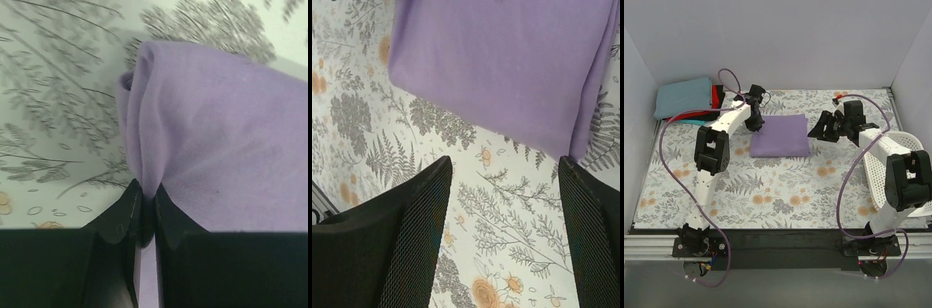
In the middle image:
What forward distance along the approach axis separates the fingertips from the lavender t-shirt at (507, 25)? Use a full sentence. Along the tool axis, the lavender t-shirt at (507, 25) sits beyond the tool tip by 15.6 centimeters.
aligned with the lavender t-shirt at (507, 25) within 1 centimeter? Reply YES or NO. NO
